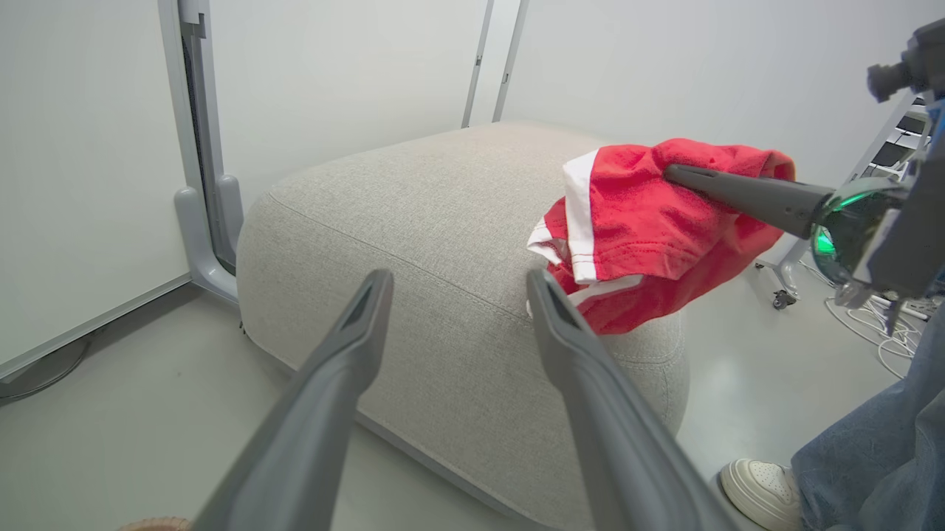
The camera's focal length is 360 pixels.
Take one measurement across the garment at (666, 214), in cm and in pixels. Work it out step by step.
Physical size ≈ 10.4 cm
Opposite edges: (624, 144), (711, 289)
Size in pixels = sqrt((711 - 624)^2 + (289 - 144)^2) = 169 px
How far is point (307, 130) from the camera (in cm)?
78.9
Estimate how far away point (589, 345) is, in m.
0.073
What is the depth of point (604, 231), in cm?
20.5
